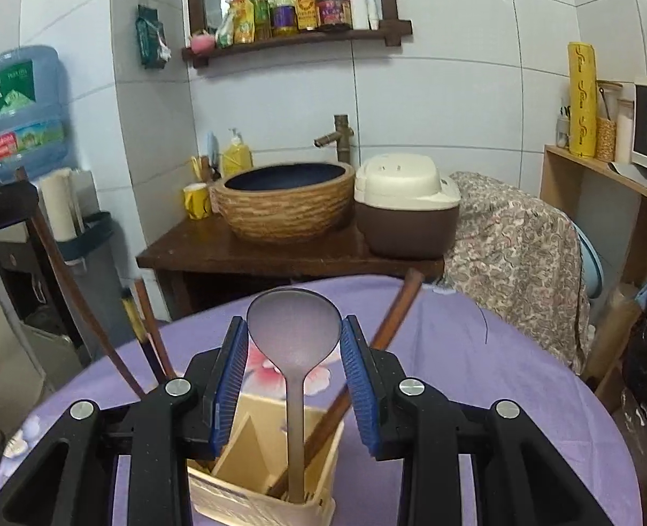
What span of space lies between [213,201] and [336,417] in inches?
38.59

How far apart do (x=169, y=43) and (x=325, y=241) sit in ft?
2.764

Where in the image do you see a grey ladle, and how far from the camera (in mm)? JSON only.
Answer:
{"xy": [294, 335], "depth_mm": 125}

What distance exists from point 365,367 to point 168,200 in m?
1.015

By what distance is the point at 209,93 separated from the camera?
1001 mm

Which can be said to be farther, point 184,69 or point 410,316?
point 184,69

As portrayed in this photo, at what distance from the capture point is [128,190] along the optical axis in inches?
30.58

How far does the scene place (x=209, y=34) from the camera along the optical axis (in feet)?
2.720

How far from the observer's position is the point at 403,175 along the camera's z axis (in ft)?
2.001

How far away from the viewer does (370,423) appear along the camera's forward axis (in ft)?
0.250

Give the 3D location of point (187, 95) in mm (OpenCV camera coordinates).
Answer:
(-474, -591, 984)

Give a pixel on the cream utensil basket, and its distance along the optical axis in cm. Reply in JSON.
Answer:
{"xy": [262, 496], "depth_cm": 14.3}

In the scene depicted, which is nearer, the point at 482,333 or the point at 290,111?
the point at 482,333

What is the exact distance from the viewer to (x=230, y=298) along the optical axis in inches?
42.10

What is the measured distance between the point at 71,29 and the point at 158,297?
89.1cm

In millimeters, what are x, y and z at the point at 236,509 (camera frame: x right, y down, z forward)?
(-57, 179, 182)

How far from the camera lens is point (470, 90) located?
0.891 m

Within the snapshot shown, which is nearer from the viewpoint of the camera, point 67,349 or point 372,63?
point 67,349

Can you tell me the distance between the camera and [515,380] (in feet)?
1.185

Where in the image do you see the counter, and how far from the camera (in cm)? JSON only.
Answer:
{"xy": [481, 378], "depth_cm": 37.5}
